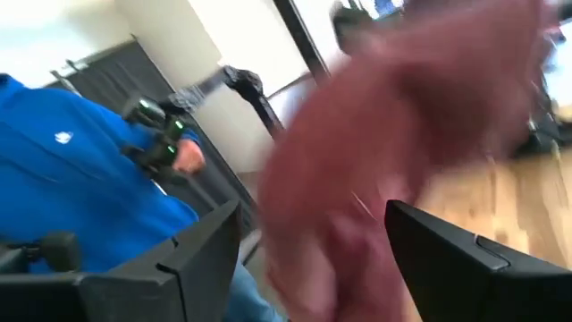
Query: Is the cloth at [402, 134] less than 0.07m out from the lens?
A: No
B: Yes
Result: A
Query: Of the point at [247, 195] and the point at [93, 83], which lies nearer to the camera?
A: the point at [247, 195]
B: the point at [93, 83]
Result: B
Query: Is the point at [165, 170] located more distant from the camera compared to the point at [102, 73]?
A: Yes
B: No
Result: B
